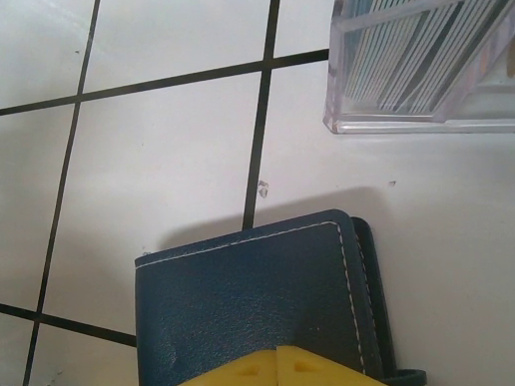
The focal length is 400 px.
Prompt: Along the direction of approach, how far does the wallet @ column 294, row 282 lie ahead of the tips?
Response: Looks like 1.7 centimetres.

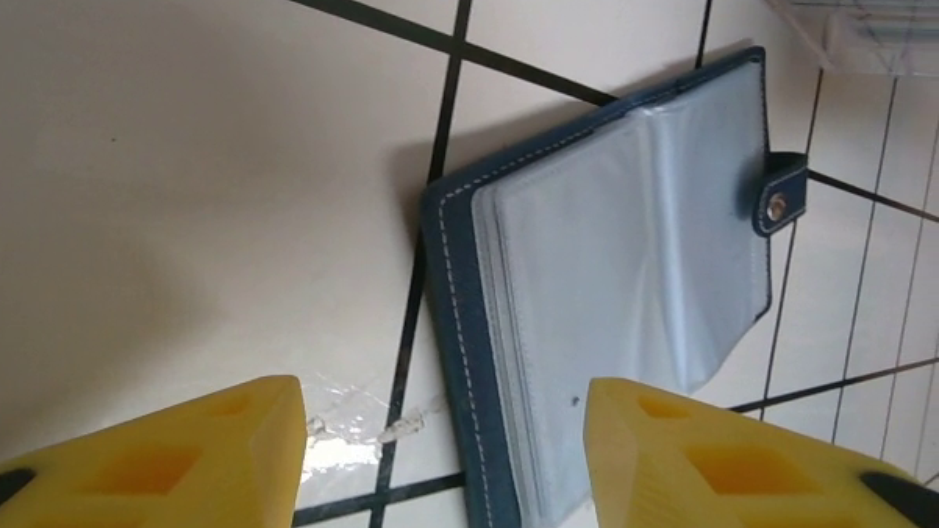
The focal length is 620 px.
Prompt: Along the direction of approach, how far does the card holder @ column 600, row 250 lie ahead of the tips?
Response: Looks like 6.6 centimetres.

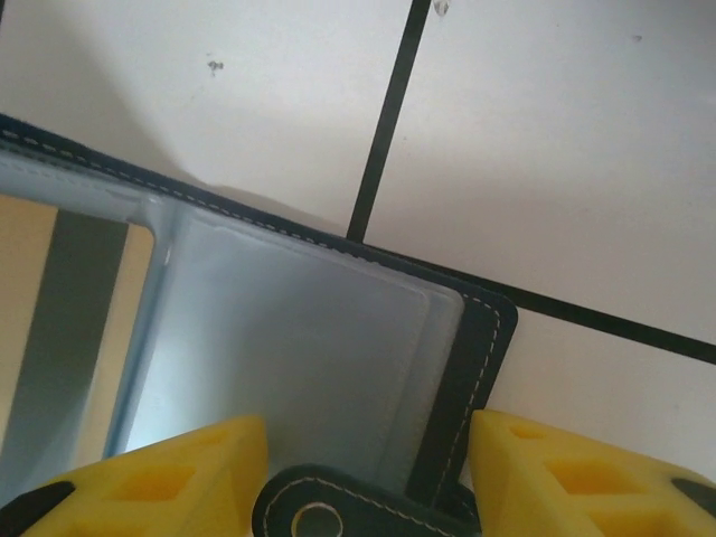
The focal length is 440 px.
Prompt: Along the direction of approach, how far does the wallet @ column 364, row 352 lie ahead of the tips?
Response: Looks like 0.7 centimetres.

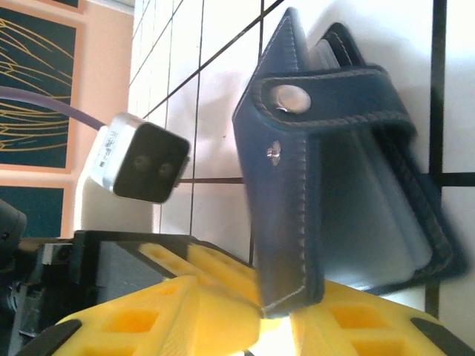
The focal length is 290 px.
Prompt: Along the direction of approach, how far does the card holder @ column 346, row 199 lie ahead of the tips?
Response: Looks like 1.9 centimetres.

